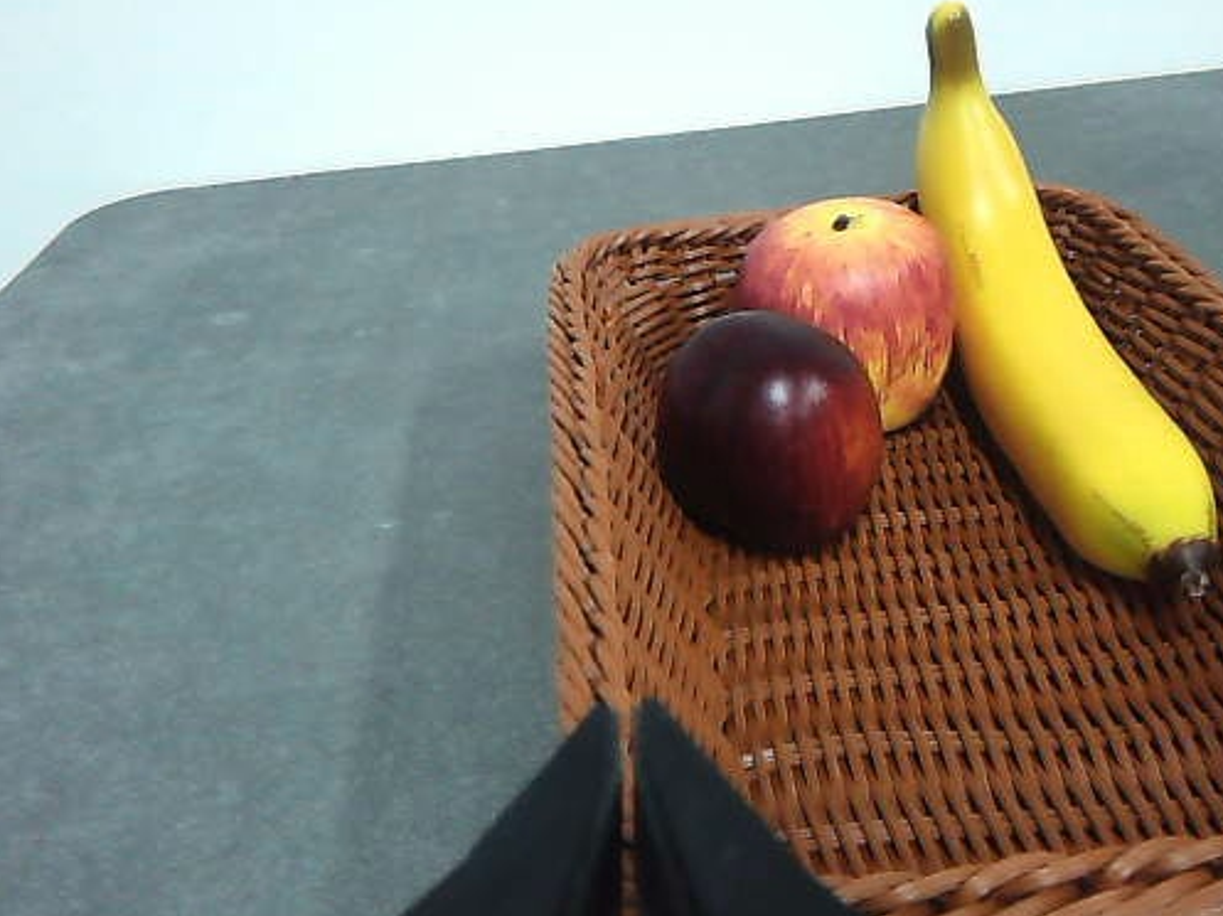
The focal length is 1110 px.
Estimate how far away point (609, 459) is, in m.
0.276
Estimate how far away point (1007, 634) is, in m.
0.286
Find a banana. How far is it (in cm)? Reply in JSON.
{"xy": [1042, 333], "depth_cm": 32.4}
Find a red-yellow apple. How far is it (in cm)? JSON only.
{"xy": [862, 291], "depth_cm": 32.9}
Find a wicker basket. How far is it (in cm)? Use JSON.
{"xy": [1007, 835], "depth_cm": 23.8}
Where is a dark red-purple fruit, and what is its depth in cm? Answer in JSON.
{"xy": [773, 432], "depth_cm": 29.3}
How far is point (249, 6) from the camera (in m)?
0.639
